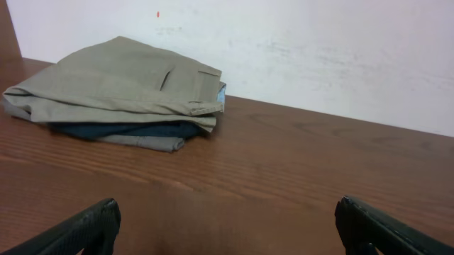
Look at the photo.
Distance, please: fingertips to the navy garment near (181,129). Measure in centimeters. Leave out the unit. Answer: 29.2
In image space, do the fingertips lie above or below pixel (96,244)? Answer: above
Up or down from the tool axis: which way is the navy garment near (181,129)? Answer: down
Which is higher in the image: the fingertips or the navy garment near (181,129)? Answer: the navy garment near (181,129)
